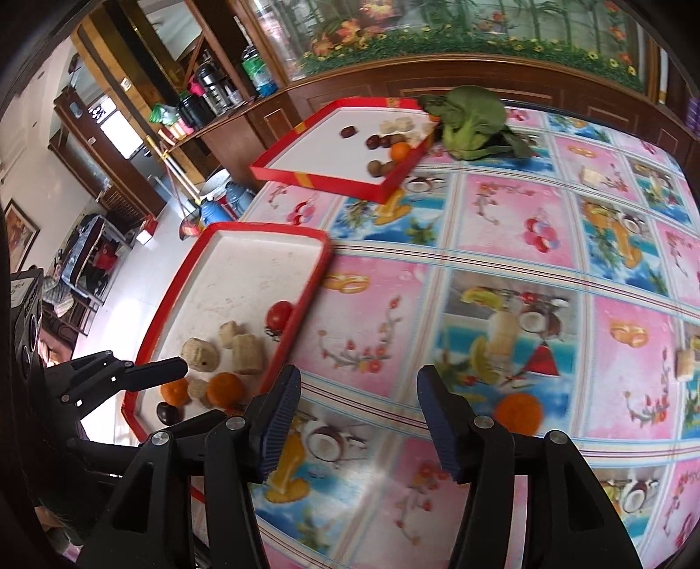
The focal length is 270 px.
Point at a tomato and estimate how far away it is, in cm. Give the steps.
Location: (280, 310)
Opposite edges: (271, 331), (284, 300)
Size in pixels = √((284 − 271)² + (331 − 300)²) = 34 px
Real size ≈ 3.1 cm
Depth = focal length × real size / size in pixels = 270 × 3.1 / 34 = 24.6 cm
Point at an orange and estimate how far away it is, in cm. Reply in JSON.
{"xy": [519, 412], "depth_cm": 14.1}
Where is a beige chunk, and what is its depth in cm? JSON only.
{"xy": [197, 352], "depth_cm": 23.8}
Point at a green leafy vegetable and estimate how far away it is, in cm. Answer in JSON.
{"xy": [472, 115], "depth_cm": 24.9}
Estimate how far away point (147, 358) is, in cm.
26.9
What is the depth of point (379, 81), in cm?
88.9
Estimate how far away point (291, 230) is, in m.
0.287
